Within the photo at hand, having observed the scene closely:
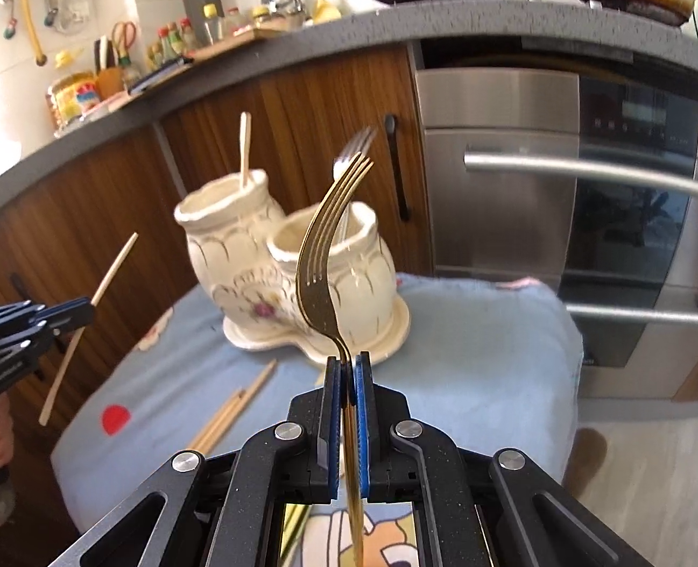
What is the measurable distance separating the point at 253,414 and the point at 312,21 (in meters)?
0.989

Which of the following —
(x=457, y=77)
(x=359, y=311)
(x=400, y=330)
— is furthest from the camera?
(x=457, y=77)

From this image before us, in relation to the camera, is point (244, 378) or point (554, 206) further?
point (554, 206)

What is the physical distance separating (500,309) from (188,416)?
11.97 inches

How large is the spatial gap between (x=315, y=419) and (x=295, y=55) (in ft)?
1.357

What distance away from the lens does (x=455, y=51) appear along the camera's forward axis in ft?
1.065

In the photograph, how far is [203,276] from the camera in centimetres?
25.2

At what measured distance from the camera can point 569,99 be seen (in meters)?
0.278

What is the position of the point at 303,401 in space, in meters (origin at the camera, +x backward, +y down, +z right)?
(-0.095, 0.035, -0.014)

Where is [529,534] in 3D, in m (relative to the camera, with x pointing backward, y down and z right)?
(-0.042, 0.047, 0.034)

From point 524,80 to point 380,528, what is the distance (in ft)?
1.455

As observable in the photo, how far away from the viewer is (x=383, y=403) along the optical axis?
3.66 inches

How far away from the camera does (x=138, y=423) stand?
255 millimetres

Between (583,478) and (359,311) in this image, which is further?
(583,478)

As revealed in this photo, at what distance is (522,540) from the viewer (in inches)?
1.62

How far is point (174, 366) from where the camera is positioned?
30.9 centimetres

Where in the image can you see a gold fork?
(324,252)

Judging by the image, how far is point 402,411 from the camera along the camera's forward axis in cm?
9.0
